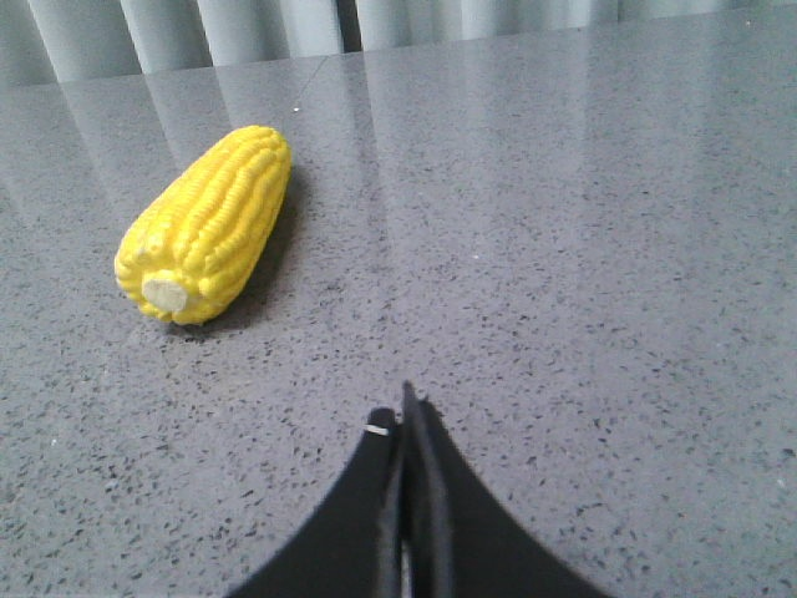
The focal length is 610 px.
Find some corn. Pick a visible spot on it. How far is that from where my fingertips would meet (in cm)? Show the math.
Where the fingertips would meet: pixel (410, 452), depth: about 11.7 cm
Corn: pixel (189, 254), depth: about 23.6 cm
Ahead = object depth - fingertip depth = 23.6 - 11.7 = 11.9 cm
Right of the fingertips: about -8.1 cm
Down from the fingertips: about -4.3 cm
Total distance = sqrt(ahead^2 + right^2 + down^2) = sqrt(11.9^2 + (-8.1)^2 + (-4.3)^2) = 15.0 cm
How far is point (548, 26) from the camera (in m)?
0.673
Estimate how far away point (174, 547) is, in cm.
16.9
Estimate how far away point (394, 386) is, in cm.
21.3
